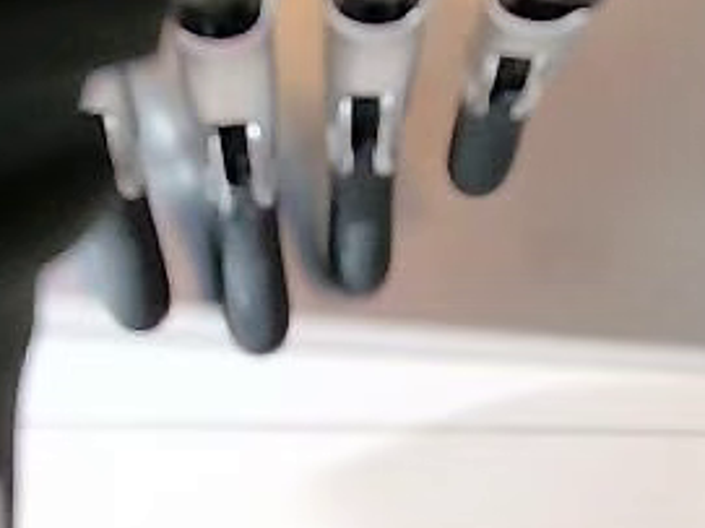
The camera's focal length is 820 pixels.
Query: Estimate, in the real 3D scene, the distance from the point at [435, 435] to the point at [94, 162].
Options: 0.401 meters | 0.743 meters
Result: 0.401 meters
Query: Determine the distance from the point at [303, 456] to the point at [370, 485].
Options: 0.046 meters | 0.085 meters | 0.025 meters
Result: 0.046 meters
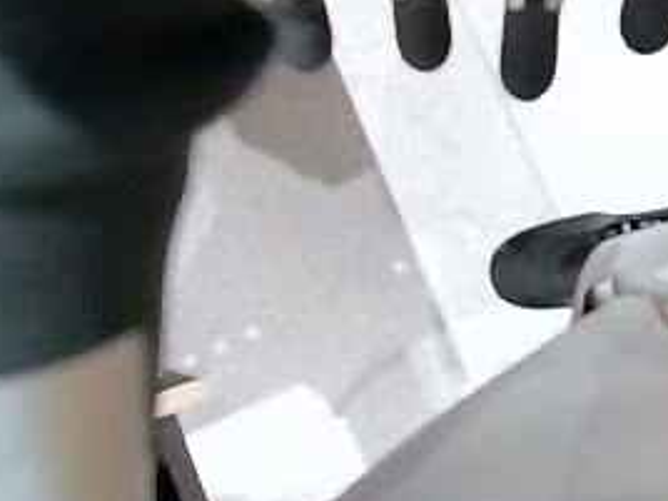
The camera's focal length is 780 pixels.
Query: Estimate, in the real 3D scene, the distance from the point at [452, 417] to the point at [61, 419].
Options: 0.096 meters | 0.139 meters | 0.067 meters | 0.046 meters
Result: 0.096 meters
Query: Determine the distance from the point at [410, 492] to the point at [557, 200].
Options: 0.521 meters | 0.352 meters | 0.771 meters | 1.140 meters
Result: 0.521 meters
